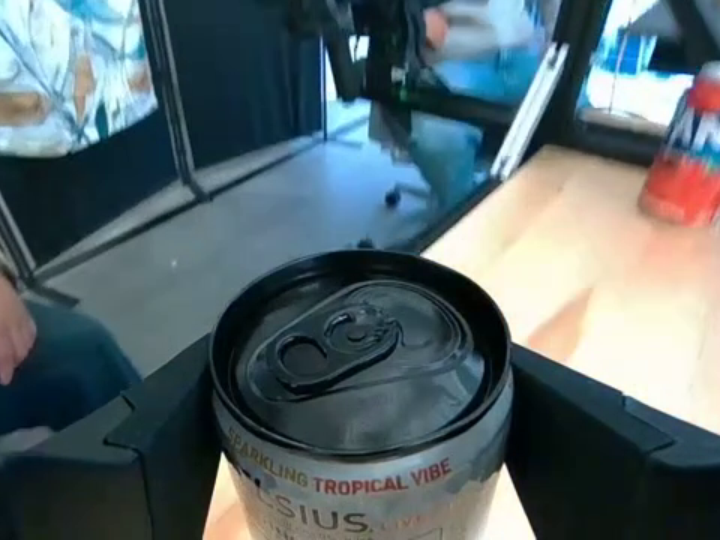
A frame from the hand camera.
Let me know the depth of the spot at [632, 512].
=> 7cm
Hey, which is nearer the camera, the spot at [54, 423] or the spot at [300, 209]?
=> The spot at [54, 423]
How far does the spot at [335, 327] lie from the point of view of this shot?
=> 9cm
